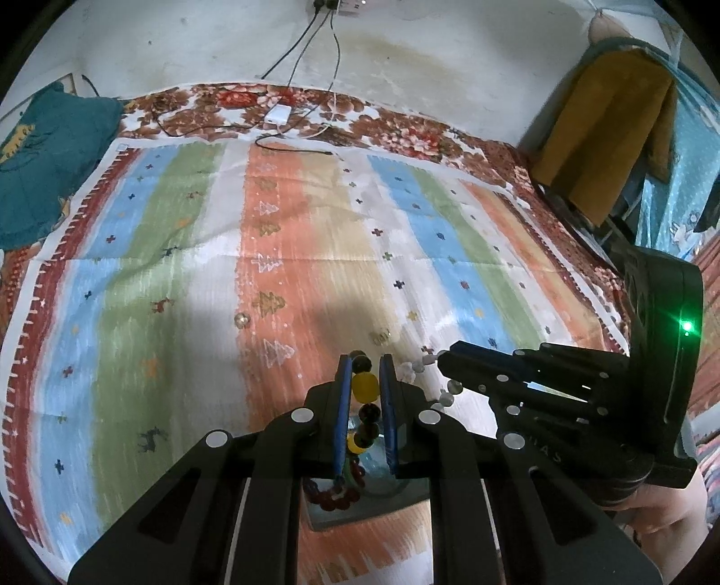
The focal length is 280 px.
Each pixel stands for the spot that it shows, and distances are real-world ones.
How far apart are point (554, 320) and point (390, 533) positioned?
1.793 feet

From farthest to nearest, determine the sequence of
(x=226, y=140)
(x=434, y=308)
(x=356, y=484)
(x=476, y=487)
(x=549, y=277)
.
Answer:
(x=549, y=277), (x=226, y=140), (x=434, y=308), (x=356, y=484), (x=476, y=487)

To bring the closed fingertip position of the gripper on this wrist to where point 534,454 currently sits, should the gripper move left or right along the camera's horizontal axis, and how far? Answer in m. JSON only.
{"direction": "right", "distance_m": 0.047}

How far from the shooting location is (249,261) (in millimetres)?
356

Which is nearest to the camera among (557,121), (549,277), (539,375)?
(539,375)

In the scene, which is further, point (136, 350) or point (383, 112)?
point (383, 112)

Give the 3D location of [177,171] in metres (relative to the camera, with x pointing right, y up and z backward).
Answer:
(-0.380, 0.256, -0.426)

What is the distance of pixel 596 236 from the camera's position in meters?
0.944

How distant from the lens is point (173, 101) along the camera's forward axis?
1.807ft

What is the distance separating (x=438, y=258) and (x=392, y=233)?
9.5cm

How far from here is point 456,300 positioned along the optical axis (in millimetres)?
440

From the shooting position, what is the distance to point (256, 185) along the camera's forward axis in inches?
18.26

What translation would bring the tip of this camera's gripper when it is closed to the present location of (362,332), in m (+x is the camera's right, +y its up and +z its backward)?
(-0.002, -0.009, -0.217)

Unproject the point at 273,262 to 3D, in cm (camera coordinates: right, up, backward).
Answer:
(-12.7, 4.9, -37.0)

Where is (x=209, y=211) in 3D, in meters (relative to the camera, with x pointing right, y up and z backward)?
(-0.254, 0.140, -0.388)

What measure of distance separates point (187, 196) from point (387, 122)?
74.1 cm

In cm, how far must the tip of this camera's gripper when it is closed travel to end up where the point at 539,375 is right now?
11.7

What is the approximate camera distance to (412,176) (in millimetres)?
703

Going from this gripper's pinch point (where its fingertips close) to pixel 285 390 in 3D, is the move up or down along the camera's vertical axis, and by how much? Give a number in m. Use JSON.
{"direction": "down", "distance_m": 0.061}

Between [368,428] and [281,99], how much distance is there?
989 mm

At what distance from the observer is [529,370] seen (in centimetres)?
14.5

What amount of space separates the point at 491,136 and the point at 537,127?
331 mm

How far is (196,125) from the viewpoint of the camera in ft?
1.795

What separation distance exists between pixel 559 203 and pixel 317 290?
4.238 ft

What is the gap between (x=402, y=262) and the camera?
450mm

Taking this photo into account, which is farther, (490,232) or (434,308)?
(490,232)

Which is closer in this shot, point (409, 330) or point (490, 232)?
point (409, 330)
